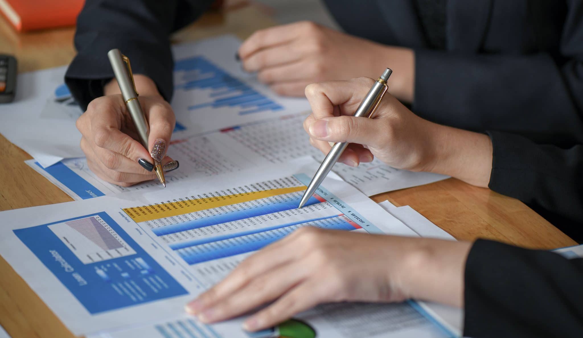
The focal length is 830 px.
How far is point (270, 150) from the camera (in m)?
0.744
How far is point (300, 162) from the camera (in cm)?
72.5
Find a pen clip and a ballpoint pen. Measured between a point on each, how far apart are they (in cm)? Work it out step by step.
Pen clip: at (130, 73), depth ≈ 70.1 cm
Ballpoint pen: at (340, 147), depth ≈ 65.0 cm
Difference in the image plane ≈ 18.5 cm
Depth difference = 70.1 − 65.0 = 5.1 cm
Distance = √(difference in the image plane² + depth difference²) = √(18.5² + 5.1²) = 19.2 cm
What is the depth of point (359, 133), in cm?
63.5
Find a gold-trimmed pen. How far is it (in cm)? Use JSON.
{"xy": [133, 102], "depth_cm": 67.8}
